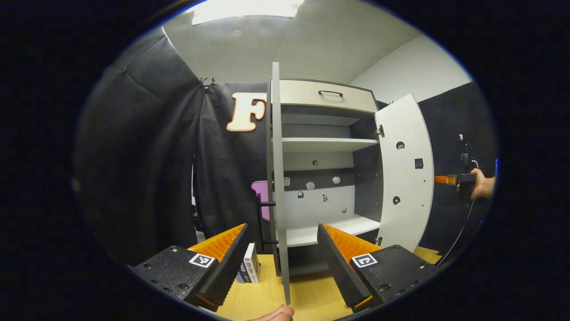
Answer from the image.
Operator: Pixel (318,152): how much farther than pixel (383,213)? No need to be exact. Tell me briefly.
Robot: Roughly 304 millimeters.
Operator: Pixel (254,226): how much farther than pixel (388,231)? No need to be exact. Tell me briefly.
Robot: Roughly 335 millimeters.
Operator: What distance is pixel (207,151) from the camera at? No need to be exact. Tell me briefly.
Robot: The depth is 749 millimeters.
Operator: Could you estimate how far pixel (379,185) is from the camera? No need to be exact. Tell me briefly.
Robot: I'd say 564 millimeters.
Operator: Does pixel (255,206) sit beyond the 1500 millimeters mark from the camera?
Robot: No
